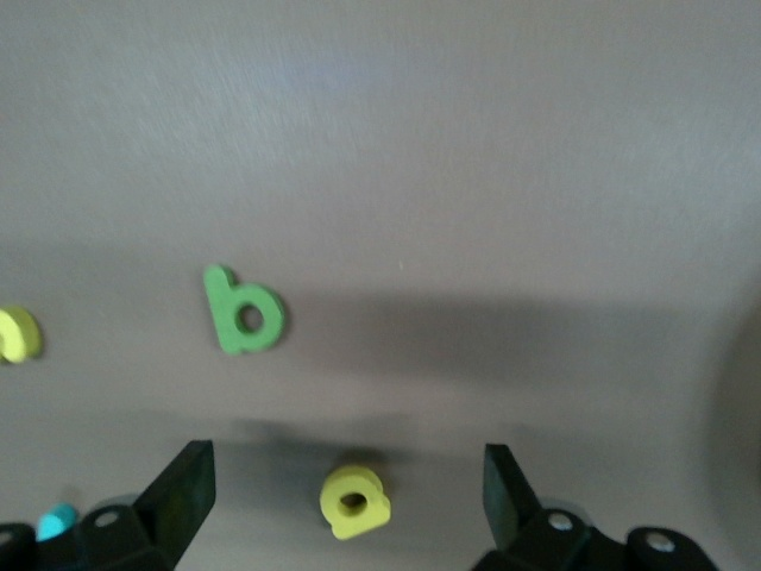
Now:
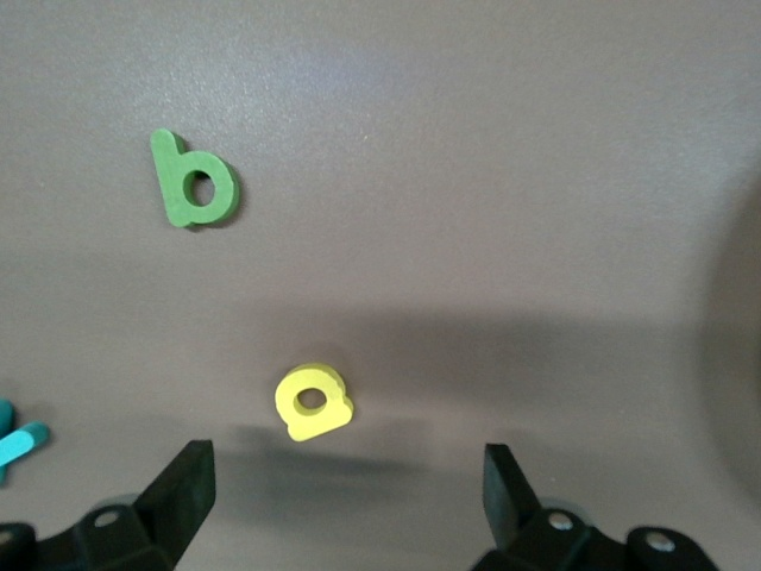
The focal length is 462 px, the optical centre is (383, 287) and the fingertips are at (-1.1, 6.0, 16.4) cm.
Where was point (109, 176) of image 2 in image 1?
[165, 304]
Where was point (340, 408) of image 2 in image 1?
[379, 510]
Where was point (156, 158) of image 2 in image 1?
[209, 292]
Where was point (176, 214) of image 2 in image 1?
[227, 342]
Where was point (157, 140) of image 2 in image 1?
[210, 276]
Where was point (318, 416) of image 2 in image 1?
[359, 518]
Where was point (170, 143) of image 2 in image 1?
[222, 279]
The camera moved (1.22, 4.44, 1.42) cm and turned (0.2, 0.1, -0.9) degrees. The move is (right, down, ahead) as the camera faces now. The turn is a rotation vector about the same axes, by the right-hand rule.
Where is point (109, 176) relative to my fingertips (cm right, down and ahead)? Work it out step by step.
Match in image 1: (165, 304)
Lens distortion: small
With the camera's turn undone = (165, 304) rotated by (-0.2, -0.1, 0.9) degrees = (164, 302)
Parallax in y = 302 - 176 = 126 px
Pixels from centre = 302 - 287 = 15 px
Depth = (focal length * move down - pixels from centre * move ahead) / parallax = (462 * 4.44 - 15 * 1.42) / 126 = (2051.28 - 21.3) / 126 = 2029.98 / 126 = 16.1 cm
Right of the camera: about -9.7 cm
Down from the camera: about -3.9 cm
From the fingertips = (right, down, depth) - fingertips = (-9.7, -3.9, 16.1) - (-1.1, 6.0, 16.4) = (-8.6, -9.9, -0.3) cm
Would closing now pinch that exact spot? no
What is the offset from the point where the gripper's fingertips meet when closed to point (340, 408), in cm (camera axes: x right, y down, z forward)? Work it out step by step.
Match in image 1: (379, 510)
Lens distortion: small
With the camera's turn undone = (379, 510) rotated by (-0.2, -0.1, 0.9) degrees = (375, 512)
Parallax in y = 512 - 408 = 104 px
Pixels from centre = 512 - 287 = 225 px
Depth = (focal length * move down - pixels from centre * move ahead) / parallax = (462 * 4.44 - 225 * 1.42) / 104 = (2051.28 - 319.5) / 104 = 1731.78 / 104 = 16.7 cm
Right of the camera = (x - centre x) * depth / focal length = (340 - 383) * 16.7 / 462 = -1.6 cm
Down from the camera = (y - centre y) * depth / focal length = (408 - 287) * 16.7 / 462 = 4.4 cm
From the fingertips = (right, down, depth) - fingertips = (-1.6, 4.4, 16.7) - (-1.1, 6.0, 16.4) = (-0.5, -1.6, 0.3) cm
Would closing now pinch that exact spot? maybe
